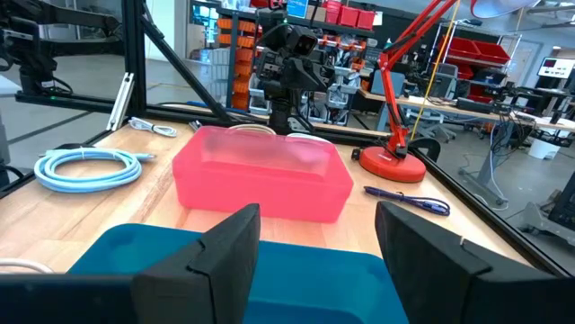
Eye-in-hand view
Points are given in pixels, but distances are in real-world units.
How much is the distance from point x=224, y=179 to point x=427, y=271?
Around 33.3 cm.
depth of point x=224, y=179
Around 38.2 cm.
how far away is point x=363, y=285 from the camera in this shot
Around 26.9 cm.
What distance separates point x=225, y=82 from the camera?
Around 275.1 cm.
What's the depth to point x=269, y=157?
Around 56.1 cm.
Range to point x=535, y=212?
Around 223.7 cm.
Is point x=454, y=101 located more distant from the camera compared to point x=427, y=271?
Yep.
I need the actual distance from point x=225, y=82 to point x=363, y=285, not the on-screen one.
Around 272.1 cm.
